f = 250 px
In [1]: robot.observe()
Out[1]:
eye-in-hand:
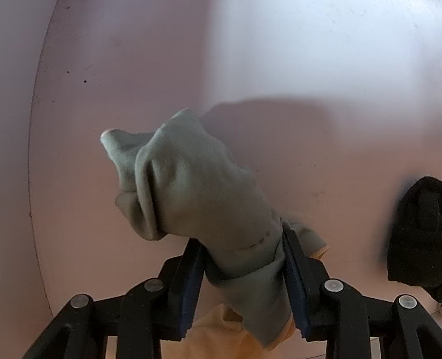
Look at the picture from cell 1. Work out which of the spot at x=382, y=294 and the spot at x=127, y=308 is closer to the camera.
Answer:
spot at x=127, y=308
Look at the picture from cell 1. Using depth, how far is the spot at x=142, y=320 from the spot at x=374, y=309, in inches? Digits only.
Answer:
2.8
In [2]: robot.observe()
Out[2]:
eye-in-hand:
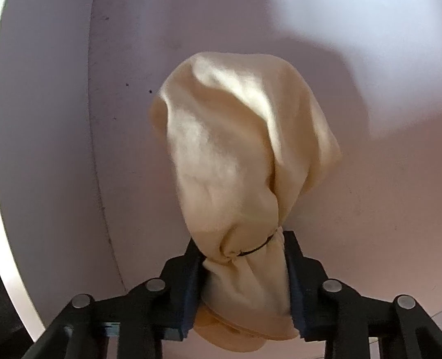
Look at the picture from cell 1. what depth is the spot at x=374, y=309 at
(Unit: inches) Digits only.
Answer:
2.5
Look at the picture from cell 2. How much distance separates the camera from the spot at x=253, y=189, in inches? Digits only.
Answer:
3.7
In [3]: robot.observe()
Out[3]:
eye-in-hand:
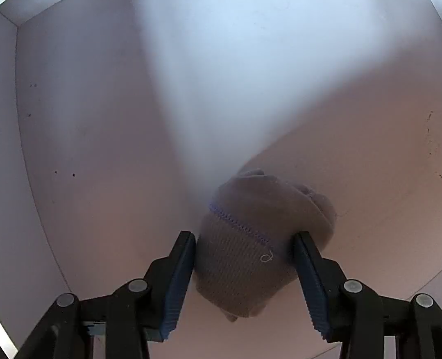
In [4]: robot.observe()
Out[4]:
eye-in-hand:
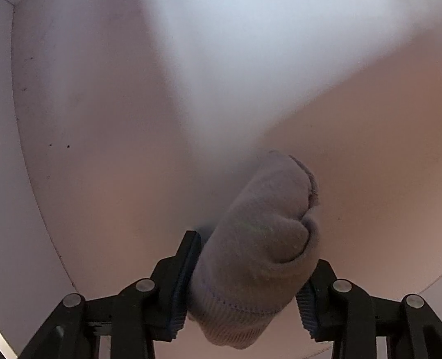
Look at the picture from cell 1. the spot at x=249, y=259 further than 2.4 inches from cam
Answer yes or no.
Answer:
yes
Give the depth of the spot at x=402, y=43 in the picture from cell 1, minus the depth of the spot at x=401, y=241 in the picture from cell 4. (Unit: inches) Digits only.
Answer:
1.8
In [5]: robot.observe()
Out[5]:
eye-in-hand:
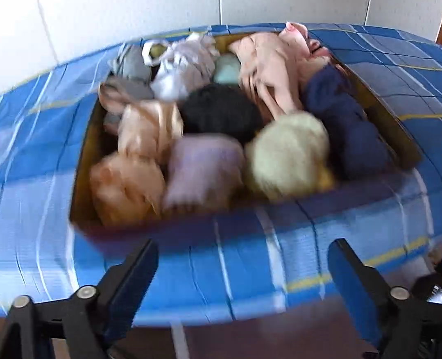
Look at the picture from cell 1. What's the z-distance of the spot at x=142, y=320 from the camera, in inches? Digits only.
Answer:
2.4
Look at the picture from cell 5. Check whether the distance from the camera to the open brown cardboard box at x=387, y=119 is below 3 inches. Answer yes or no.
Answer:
no
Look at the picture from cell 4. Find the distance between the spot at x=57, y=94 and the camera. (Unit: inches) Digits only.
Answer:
5.1
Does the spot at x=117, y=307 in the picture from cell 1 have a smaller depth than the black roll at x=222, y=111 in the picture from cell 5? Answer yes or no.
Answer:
yes
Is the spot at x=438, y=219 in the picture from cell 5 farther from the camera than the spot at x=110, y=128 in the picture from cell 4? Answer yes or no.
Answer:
yes
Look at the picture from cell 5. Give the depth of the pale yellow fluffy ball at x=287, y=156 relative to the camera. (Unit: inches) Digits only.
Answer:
7.2
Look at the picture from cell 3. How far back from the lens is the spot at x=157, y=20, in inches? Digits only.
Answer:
5.6
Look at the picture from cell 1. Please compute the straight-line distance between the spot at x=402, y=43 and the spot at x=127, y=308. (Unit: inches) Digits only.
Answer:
11.2
